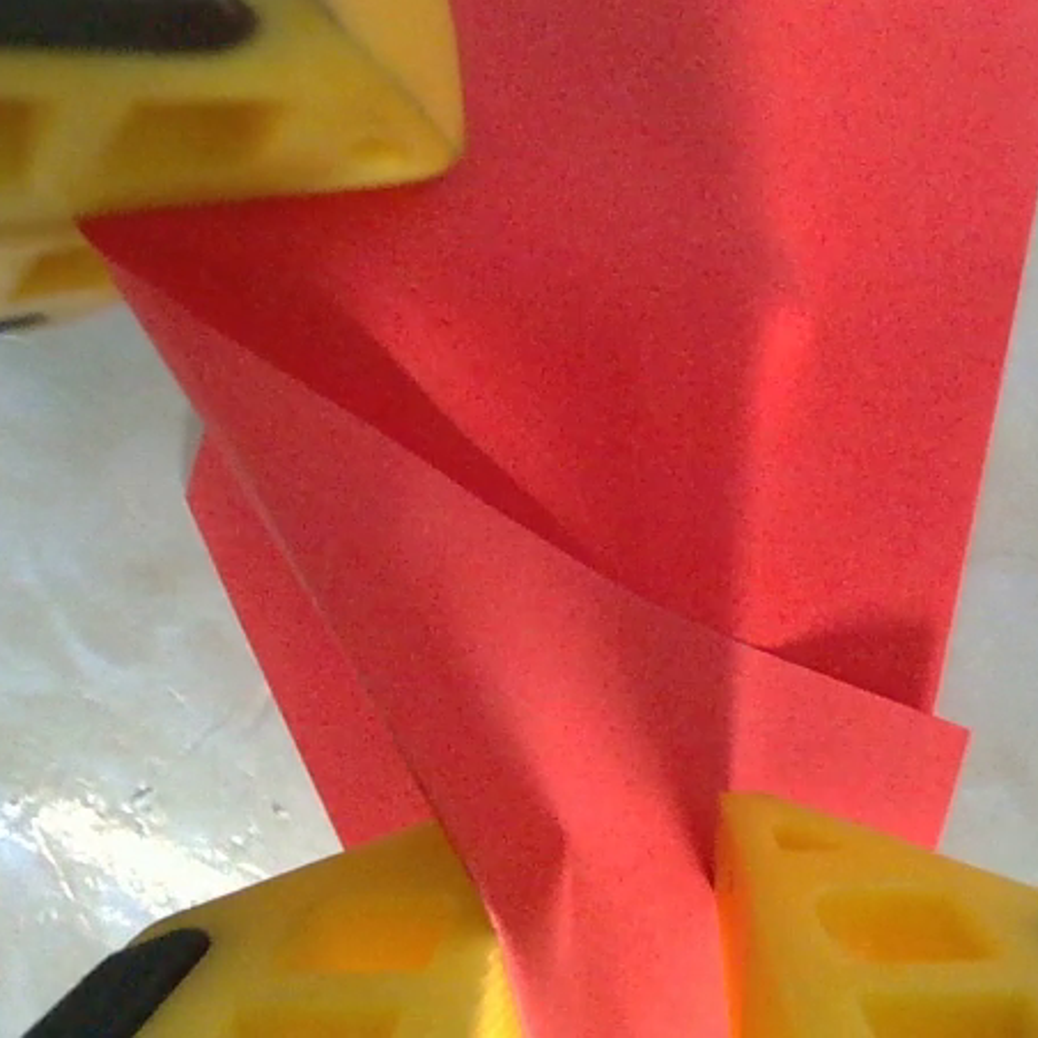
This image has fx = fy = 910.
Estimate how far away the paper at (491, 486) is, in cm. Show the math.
Actual size ~ 9.9 cm
Edge pixels: (194, 486), (977, 486)
Size in pixels = 977 - 194 = 783 px
Depth = focal length * actual size / size in pixels = 910 * 9.9 / 783 = 11.5 cm
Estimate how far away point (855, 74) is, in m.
0.12
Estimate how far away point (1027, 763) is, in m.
0.11
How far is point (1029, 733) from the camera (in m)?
0.11
